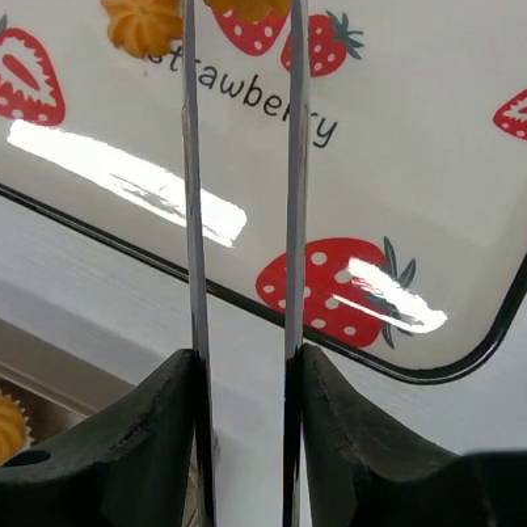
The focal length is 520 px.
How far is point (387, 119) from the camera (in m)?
0.273
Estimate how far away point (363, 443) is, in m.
0.079
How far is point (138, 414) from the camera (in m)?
0.094
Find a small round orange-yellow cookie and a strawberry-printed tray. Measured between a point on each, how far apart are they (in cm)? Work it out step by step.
Small round orange-yellow cookie: pixel (143, 9), depth ≈ 26.9 cm
Strawberry-printed tray: pixel (467, 92), depth ≈ 27.0 cm
Offset across the image ≈ 17.5 cm
Depth offset = 27.0 - 26.9 = 0.1 cm
Total distance = sqrt(offset across the image^2 + depth offset^2) = sqrt(17.5^2 + 0.1^2) = 17.5 cm
